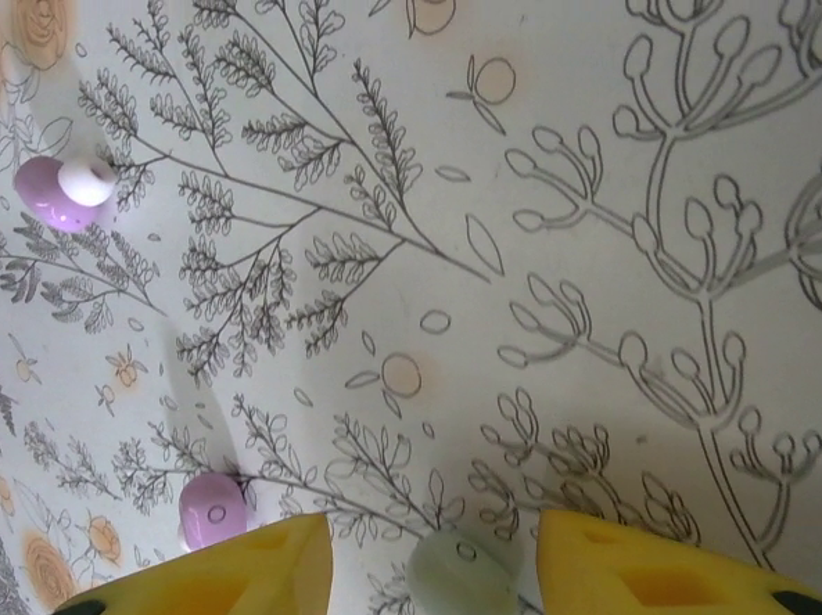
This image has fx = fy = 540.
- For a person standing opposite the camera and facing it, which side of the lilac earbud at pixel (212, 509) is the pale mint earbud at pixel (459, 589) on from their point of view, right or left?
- Left.
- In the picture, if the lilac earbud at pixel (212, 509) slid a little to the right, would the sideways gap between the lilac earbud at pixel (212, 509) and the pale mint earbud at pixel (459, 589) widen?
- No.
